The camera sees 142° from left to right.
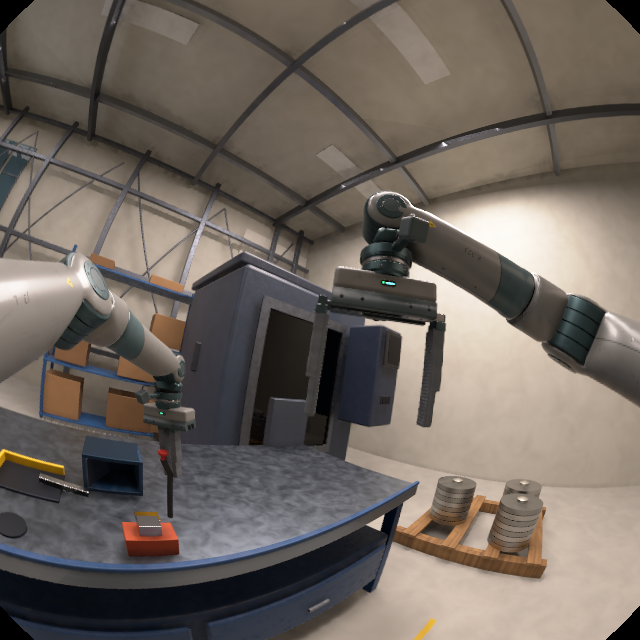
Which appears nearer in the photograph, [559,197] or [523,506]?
[523,506]

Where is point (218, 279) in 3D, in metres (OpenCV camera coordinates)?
(-1.214, -0.484, 2.906)

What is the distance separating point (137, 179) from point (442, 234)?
6.62m

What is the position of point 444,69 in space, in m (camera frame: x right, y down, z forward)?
(1.718, -3.456, 2.053)

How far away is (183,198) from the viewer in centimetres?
510.2

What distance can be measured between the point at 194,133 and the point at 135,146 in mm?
1825

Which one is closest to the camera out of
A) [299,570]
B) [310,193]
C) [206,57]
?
[299,570]

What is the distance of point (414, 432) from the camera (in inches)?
160.53

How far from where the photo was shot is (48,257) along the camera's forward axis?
2.94 meters

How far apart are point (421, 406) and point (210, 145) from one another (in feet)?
18.61

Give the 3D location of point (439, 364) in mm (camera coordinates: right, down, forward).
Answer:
(144, 53, 285)

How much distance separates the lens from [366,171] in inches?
175.26

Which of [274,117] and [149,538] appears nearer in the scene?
[149,538]

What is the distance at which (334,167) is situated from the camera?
15.137ft

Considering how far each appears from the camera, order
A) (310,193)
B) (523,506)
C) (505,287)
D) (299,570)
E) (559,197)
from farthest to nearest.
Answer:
1. (310,193)
2. (559,197)
3. (523,506)
4. (299,570)
5. (505,287)

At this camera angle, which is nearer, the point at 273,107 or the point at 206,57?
the point at 206,57

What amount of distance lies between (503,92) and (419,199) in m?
3.20

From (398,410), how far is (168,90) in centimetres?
726.8

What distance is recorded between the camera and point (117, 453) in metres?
0.60

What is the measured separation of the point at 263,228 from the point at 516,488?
290.80 inches

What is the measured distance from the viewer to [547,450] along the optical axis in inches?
93.54

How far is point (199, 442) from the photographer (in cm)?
224.4

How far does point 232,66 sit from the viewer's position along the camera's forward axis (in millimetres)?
2441
